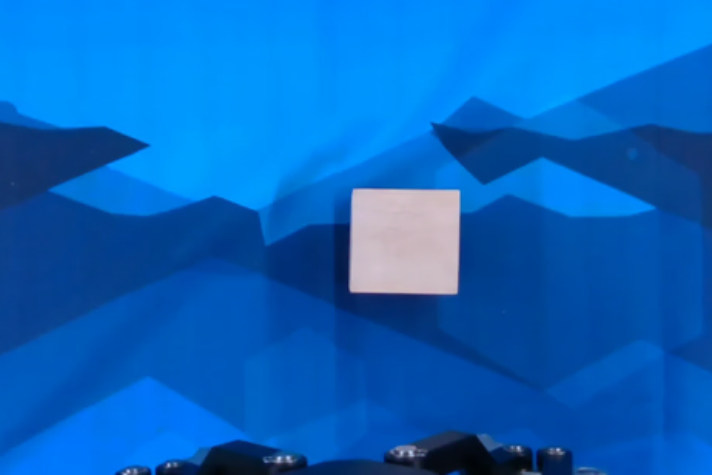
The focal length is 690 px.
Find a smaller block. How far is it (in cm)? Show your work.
Location: (403, 219)
Opposite edges: (350, 242), (458, 242)
Apparent size = 458 - 350 = 108 px
True size ≈ 6.1 cm
Depth = focal length · true size / apparent size = 690 · 6.1 / 108 = 39.0 cm
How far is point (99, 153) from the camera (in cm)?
44.1
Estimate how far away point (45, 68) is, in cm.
43.9
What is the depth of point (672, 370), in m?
0.450
